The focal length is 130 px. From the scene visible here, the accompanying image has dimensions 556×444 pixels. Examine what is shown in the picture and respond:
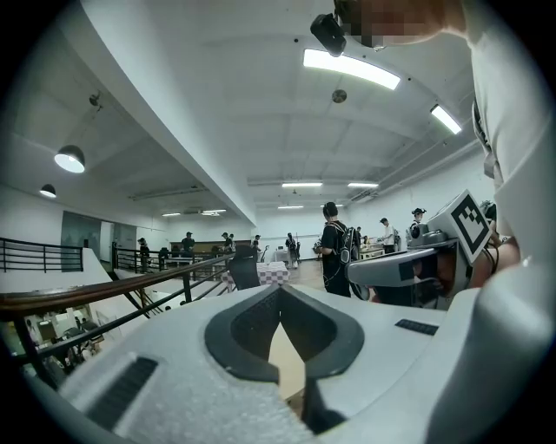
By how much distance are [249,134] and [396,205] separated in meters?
5.876

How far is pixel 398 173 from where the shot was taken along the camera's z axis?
3.787 meters

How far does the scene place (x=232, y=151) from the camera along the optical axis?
108.13 inches

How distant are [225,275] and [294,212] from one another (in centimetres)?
464.3

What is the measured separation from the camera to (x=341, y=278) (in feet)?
4.252

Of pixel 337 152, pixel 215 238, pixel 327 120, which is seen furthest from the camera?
pixel 215 238

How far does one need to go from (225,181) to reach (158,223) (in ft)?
19.135

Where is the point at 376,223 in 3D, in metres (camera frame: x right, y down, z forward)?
(4.398, 0.113, 5.189)

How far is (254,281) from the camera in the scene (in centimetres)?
164.5

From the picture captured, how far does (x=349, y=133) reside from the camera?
2.731 meters

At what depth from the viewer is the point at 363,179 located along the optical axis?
5.239m

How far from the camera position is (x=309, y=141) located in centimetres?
309.0

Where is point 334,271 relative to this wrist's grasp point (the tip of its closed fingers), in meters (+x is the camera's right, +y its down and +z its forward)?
(0.581, 0.505, 1.208)

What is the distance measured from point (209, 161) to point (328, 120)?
2630 millimetres

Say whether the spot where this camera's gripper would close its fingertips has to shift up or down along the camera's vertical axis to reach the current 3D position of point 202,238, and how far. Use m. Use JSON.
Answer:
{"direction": "down", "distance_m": 0.781}

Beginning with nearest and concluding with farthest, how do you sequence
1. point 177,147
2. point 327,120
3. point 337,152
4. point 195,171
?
point 177,147
point 195,171
point 327,120
point 337,152

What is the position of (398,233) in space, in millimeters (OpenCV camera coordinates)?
(4756, 520, 4208)

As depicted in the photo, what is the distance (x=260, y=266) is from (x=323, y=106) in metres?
3.373

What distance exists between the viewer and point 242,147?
122.26 inches

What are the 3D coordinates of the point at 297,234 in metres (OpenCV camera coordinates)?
(0.814, 0.637, 5.992)

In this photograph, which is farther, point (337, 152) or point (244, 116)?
point (337, 152)

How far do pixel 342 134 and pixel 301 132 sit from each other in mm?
1101

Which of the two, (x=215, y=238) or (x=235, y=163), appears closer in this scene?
(x=235, y=163)

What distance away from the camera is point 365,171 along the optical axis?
4506 millimetres

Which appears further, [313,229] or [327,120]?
[313,229]

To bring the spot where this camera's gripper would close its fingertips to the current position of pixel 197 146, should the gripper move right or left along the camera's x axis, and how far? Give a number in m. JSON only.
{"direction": "left", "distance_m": 0.981}

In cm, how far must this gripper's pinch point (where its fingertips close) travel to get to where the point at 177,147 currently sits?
155.2
